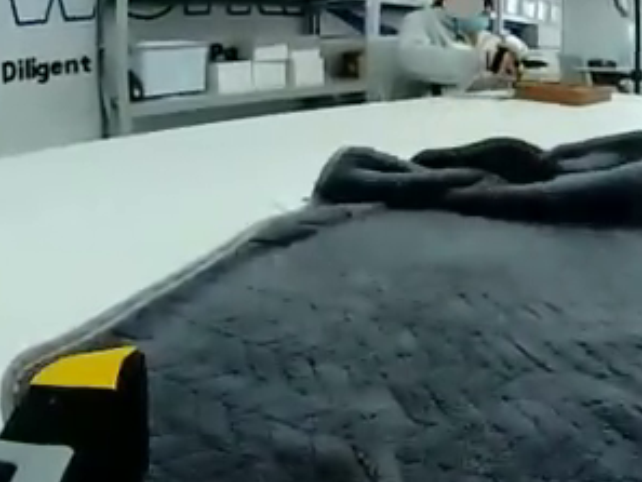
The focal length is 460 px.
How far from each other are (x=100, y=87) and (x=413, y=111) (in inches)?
76.84

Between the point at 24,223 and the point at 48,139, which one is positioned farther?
the point at 48,139

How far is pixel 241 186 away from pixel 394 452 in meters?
0.418

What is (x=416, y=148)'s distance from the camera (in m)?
0.706

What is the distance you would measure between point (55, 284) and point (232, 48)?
8.828ft

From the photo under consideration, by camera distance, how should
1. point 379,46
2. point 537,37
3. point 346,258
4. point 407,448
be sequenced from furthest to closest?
point 537,37
point 379,46
point 346,258
point 407,448

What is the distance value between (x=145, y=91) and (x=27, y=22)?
2.704 ft

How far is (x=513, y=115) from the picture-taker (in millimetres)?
1031

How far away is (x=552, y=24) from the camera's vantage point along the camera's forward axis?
4207 millimetres

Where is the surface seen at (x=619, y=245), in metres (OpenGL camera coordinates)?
(0.226, -0.012, -0.299)

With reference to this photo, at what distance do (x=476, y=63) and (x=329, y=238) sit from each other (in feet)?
4.699

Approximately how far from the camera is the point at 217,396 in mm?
194

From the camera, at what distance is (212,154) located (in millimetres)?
703

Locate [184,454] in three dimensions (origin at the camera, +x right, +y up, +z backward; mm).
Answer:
(-55, -85, -161)

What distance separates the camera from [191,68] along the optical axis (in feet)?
7.246

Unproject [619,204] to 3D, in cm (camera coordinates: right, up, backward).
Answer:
(25.6, 2.3, -33.6)

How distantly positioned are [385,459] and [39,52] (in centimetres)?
259.5

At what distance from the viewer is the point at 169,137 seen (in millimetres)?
869

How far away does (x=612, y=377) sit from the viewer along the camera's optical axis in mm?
176

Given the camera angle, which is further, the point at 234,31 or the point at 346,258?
the point at 234,31

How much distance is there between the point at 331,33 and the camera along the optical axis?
305.9 centimetres

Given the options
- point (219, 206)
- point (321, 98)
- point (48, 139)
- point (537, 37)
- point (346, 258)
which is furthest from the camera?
point (537, 37)

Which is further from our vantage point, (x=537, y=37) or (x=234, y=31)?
(x=537, y=37)
